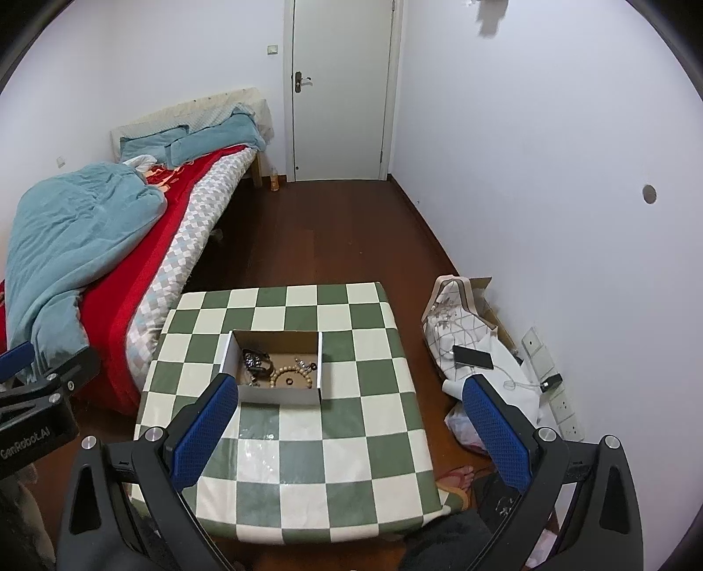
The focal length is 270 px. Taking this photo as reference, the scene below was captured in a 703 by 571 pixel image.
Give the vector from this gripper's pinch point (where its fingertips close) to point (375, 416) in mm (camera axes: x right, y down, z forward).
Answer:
(44, 173, 321)

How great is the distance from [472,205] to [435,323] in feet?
2.041

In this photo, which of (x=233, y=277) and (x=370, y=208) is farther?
(x=370, y=208)

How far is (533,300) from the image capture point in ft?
2.549

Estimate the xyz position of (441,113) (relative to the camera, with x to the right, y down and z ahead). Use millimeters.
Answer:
(519, -1047, 1212)

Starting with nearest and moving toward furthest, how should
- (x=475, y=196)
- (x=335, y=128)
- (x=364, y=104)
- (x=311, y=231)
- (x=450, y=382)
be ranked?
(x=450, y=382) < (x=475, y=196) < (x=311, y=231) < (x=364, y=104) < (x=335, y=128)

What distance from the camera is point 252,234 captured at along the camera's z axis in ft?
5.360

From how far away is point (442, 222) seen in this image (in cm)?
146.0

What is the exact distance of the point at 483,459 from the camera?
736 mm

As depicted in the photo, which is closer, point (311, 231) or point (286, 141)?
point (311, 231)

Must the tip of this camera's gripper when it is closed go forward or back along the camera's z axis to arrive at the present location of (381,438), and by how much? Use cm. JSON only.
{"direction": "forward", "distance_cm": 29.2}

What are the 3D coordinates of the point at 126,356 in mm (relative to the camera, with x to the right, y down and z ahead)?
(-535, 139, 475)

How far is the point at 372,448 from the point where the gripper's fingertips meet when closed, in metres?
0.353

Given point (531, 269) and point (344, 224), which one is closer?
point (531, 269)

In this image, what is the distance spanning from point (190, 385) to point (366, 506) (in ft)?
1.308

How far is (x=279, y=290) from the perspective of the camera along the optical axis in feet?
2.166

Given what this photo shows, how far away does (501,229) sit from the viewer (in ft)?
3.047

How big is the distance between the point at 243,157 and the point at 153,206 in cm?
87.9

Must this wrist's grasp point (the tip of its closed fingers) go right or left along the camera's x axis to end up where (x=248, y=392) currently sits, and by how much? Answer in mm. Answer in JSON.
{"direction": "left", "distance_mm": 174}

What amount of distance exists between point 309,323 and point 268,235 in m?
1.207

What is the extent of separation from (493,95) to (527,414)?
3.878 ft

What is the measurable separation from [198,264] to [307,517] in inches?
57.67

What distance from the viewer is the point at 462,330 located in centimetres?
90.7

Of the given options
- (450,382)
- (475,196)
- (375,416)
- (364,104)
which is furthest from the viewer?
(364,104)

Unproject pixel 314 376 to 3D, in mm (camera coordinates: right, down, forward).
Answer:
(-67, 149, 501)

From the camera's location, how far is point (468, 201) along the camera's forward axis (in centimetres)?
114.7

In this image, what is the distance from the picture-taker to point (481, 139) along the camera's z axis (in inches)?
36.76
